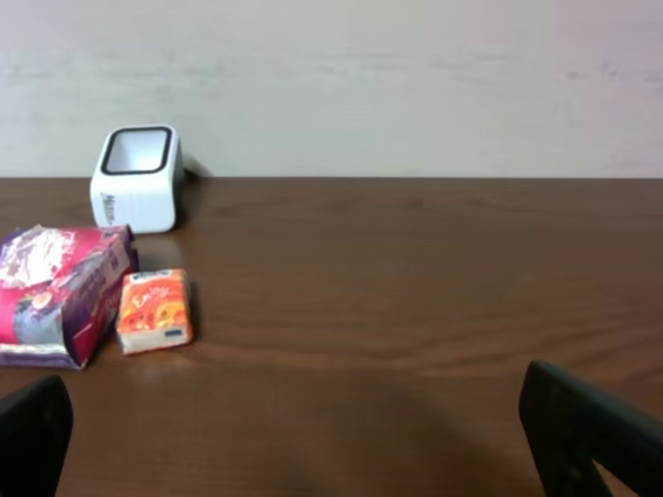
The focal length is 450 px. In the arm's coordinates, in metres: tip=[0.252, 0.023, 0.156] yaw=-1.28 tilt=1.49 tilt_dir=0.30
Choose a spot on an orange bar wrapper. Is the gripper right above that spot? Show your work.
Orange bar wrapper: pixel (154, 326)
Going straight down, the gripper lands: below the image
Error right in the image ≈ -0.102 m
Error up in the image ≈ 0.186 m
Image right, in the arm's axes = (cos(yaw), sin(yaw)) = (cos(-1.28), sin(-1.28)) = (0.287, -0.958)
Image up, in the arm's axes = (-sin(yaw), cos(yaw)) = (0.958, 0.287)
Move = error right × image right + error up × image up = -0.102 × (0.287, -0.958) + 0.186 × (0.958, 0.287) = (0.149, 0.151) m
Goal = tip + move = (0.252, 0.023) + (0.149, 0.151) = (0.401, 0.174) m
Distance to move = √(0.149² + 0.151²) = 0.212 m
Lined up (within 0.02 m)? 0.212 ≥ 0.02, so no
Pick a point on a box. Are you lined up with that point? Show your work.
Box: pixel (21, 312)
Going straight down, the gripper lands: below the image
Error right in the image ≈ -0.183 m
Error up in the image ≈ 0.171 m
Image right, in the arm's axes = (cos(yaw), sin(yaw)) = (cos(-1.28), sin(-1.28)) = (0.287, -0.958)
Image up, in the arm's axes = (-sin(yaw), cos(yaw)) = (0.958, 0.287)
Move = error right × image right + error up × image up = -0.183 × (0.287, -0.958) + 0.171 × (0.958, 0.287) = (0.111, 0.224) m
Goal = tip + move = (0.252, 0.023) + (0.111, 0.224) = (0.363, 0.247) m
Distance to move = √(0.111² + 0.224²) = 0.250 m
Lined up (within 0.02 m)? 0.250 ≥ 0.02, so no
